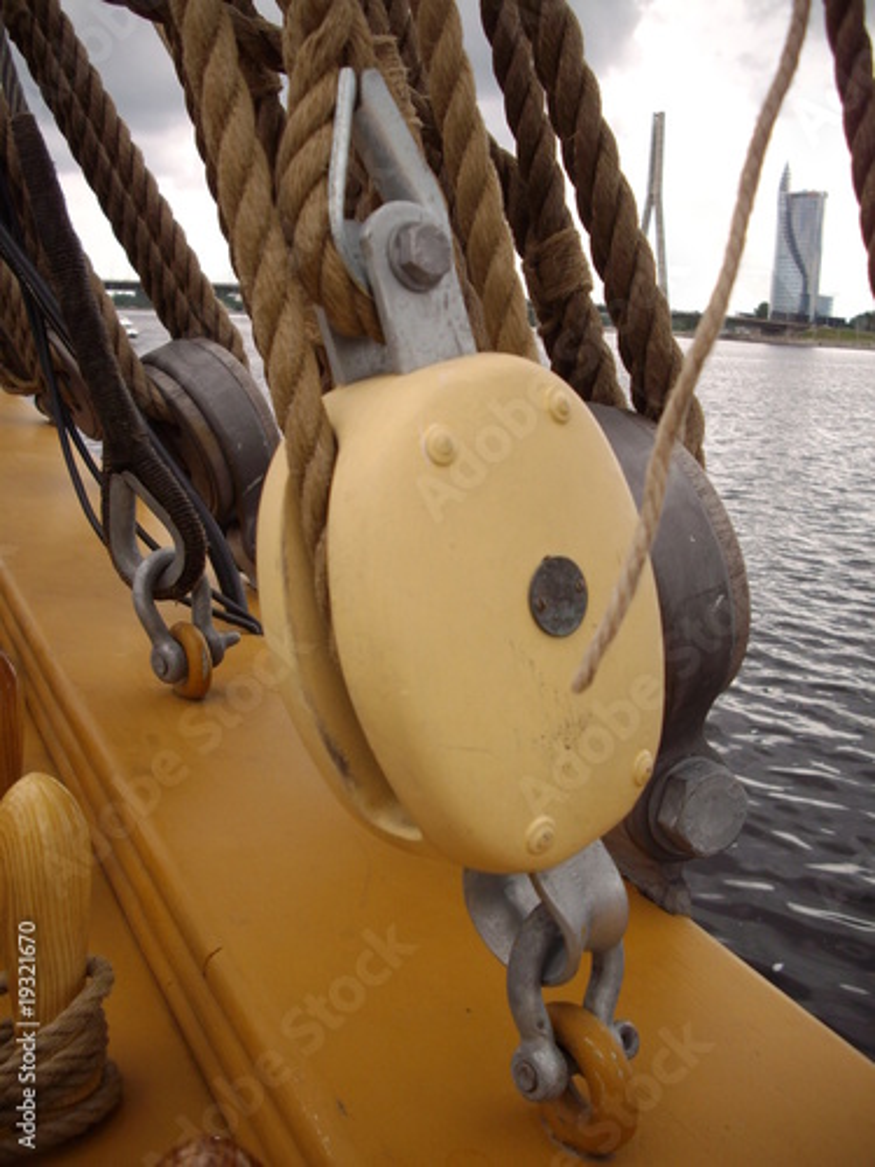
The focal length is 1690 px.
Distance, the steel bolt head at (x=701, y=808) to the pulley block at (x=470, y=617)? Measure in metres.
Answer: 0.234m.
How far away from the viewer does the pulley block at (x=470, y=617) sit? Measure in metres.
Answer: 0.579m.
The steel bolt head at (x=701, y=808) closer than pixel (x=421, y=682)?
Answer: No.
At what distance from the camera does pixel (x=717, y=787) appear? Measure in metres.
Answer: 0.768m.
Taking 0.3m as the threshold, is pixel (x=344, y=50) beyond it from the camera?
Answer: Yes.
